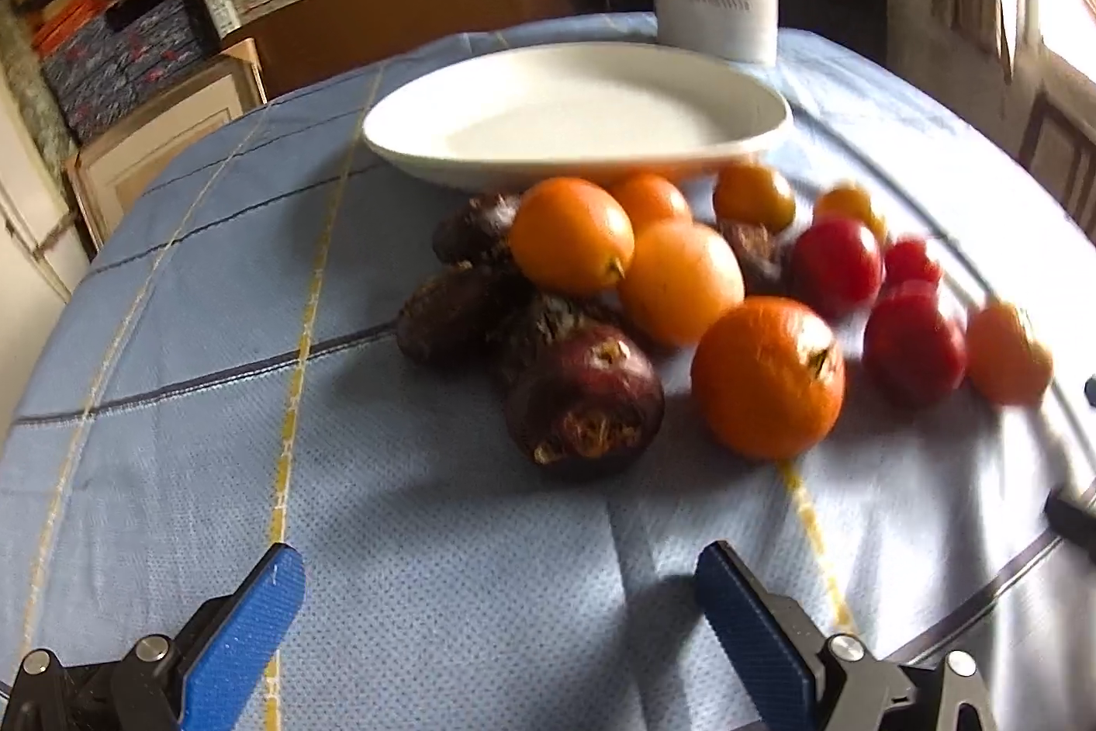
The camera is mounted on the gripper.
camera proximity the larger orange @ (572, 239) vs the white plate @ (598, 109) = the larger orange
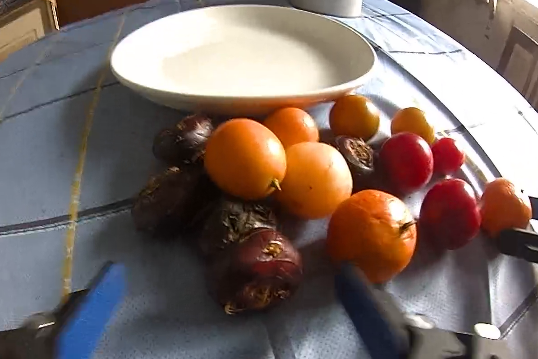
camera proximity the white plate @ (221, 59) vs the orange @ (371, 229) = the orange
